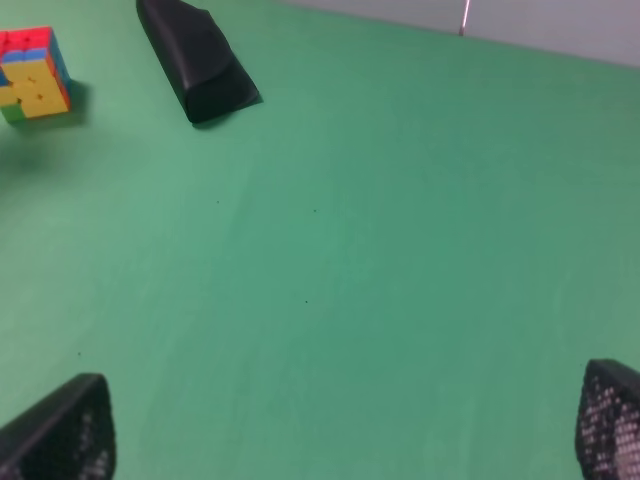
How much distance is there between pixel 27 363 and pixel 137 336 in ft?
0.226

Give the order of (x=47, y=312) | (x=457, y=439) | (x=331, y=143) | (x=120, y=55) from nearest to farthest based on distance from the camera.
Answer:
(x=457, y=439), (x=47, y=312), (x=331, y=143), (x=120, y=55)

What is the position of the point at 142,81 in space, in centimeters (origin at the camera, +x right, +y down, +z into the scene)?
(-17.2, -15.2, 58.8)

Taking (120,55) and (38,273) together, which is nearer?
(38,273)

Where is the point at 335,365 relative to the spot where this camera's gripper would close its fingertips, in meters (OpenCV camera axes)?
(0.006, 0.051, 0.273)

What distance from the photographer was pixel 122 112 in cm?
55.8

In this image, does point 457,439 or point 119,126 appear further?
point 119,126

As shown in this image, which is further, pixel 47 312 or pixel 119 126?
pixel 119 126

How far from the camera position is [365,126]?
1.797 ft

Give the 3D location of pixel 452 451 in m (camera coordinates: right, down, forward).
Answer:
(0.076, 0.123, 0.357)

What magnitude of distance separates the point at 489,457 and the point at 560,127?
1.044ft

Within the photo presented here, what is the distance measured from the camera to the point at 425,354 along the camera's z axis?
1.305 feet

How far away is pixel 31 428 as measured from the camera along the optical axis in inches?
3.84

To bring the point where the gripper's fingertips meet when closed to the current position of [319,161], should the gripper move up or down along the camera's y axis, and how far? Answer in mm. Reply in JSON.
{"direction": "up", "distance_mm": 97}

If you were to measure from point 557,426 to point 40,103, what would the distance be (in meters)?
0.492

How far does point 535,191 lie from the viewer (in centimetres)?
49.5

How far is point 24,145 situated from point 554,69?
1.631 ft

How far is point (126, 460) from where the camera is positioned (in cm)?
35.4

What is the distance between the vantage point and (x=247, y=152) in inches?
20.65

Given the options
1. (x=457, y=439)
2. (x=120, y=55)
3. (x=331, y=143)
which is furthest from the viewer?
(x=120, y=55)

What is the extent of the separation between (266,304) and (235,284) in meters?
0.029

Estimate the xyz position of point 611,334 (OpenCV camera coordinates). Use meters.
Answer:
(0.192, 0.062, 0.409)

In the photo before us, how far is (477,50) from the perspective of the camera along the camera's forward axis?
0.624 meters

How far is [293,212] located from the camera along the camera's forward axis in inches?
18.87

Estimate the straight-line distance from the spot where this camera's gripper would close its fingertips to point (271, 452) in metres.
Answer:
0.256

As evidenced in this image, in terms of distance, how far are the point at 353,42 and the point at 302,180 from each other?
0.686 ft

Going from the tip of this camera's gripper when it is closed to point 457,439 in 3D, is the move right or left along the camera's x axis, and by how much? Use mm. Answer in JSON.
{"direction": "right", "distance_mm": 77}
